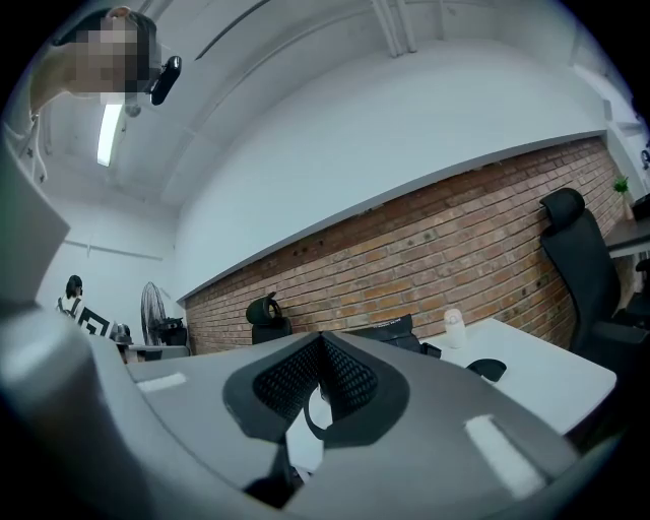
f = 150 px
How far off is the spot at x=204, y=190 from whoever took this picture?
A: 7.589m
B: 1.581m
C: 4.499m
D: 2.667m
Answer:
B
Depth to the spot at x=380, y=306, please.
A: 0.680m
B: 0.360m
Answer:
A
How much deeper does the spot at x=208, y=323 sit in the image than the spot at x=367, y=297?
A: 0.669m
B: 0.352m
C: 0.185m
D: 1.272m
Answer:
A
